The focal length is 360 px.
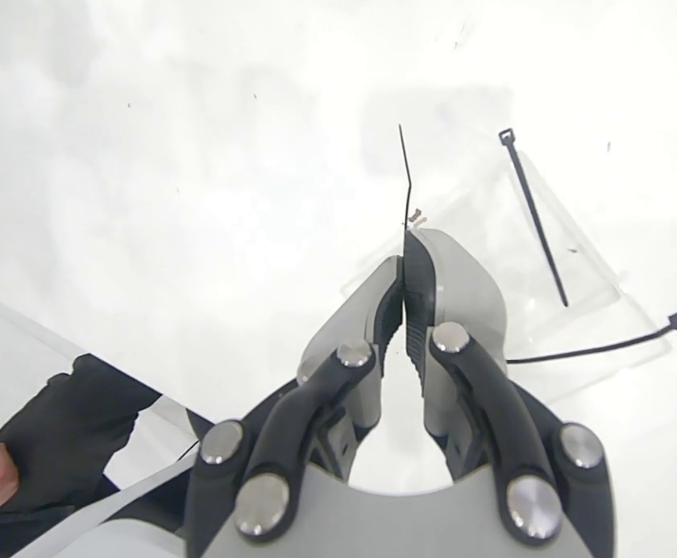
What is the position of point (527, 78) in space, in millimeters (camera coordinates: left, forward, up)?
(-78, 130, 83)

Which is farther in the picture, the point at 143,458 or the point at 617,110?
the point at 143,458

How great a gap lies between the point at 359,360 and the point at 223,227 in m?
0.159

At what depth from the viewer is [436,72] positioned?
0.143 m

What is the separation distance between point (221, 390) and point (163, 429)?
1.492 meters

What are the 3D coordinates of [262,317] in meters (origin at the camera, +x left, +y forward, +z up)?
(0.043, 0.234, -0.022)

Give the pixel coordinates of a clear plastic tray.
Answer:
(583, 271)

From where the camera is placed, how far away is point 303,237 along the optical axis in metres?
0.201

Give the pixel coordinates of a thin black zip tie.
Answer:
(409,187)

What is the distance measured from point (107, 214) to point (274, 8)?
0.538ft

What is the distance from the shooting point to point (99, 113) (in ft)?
0.733

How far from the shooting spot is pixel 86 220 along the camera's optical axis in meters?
0.260

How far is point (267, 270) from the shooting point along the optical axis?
0.219 metres

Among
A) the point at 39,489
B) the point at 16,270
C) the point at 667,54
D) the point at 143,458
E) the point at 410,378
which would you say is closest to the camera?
the point at 667,54

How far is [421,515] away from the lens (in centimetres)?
6.0

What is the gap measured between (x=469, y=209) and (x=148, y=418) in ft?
5.588

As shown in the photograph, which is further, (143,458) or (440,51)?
(143,458)

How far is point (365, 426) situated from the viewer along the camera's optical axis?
3.52 inches

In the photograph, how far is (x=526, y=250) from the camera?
0.508 feet
